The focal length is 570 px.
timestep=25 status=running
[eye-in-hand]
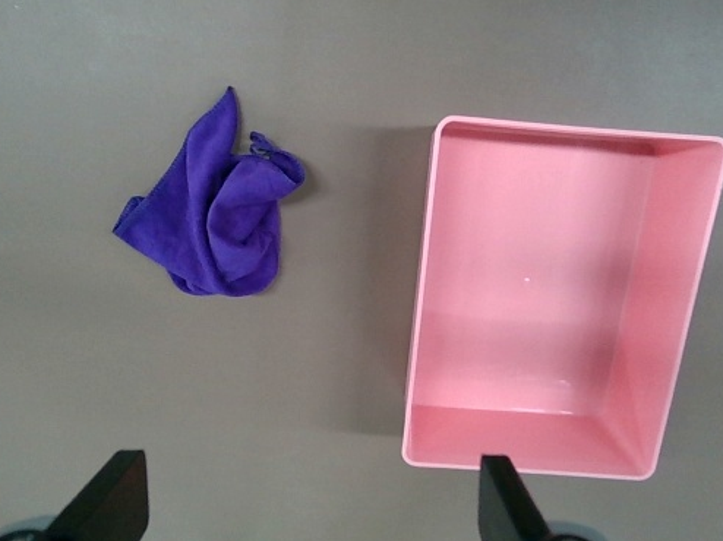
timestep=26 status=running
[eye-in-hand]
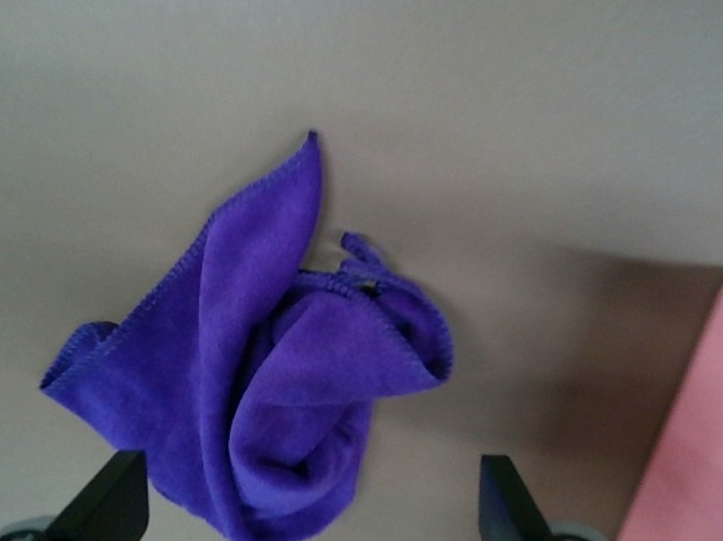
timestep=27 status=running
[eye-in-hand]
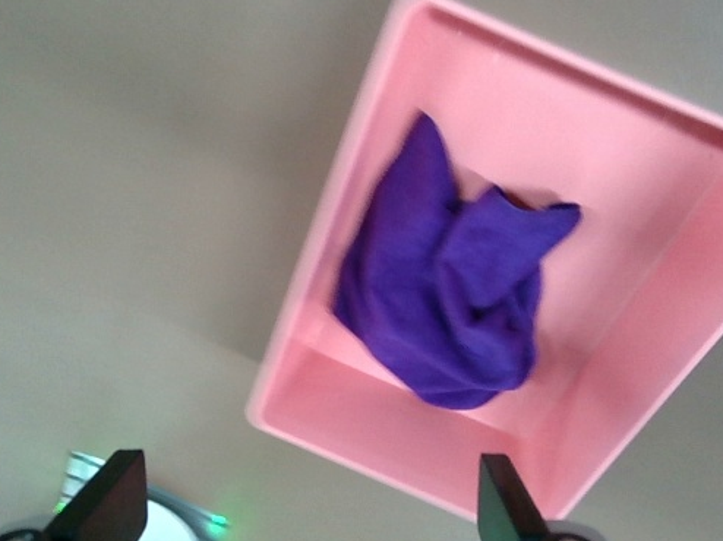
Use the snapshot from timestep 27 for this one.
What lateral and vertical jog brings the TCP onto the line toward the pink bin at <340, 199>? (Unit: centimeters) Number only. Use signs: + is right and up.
(0.3, 7.5)
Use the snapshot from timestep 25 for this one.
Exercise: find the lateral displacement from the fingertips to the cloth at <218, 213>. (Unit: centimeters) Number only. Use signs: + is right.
-11.4
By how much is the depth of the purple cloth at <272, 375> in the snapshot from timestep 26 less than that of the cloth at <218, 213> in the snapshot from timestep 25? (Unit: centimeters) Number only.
28.6
